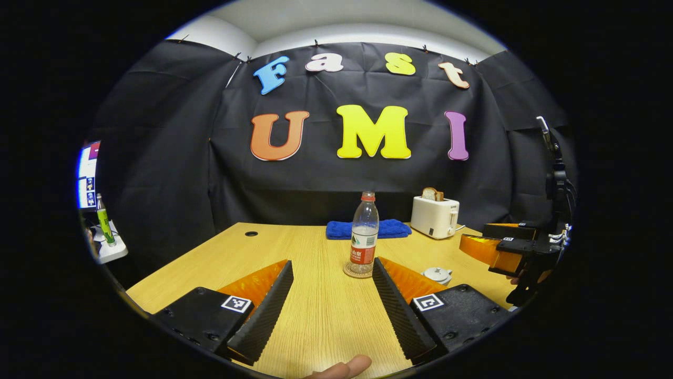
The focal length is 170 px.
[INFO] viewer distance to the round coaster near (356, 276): 34 centimetres
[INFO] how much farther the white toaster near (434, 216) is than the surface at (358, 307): 30 centimetres
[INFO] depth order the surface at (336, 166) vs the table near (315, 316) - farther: The surface at (336, 166)
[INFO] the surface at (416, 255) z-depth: 43 centimetres
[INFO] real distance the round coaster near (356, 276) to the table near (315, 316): 16 centimetres
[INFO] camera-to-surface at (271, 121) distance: 70 centimetres
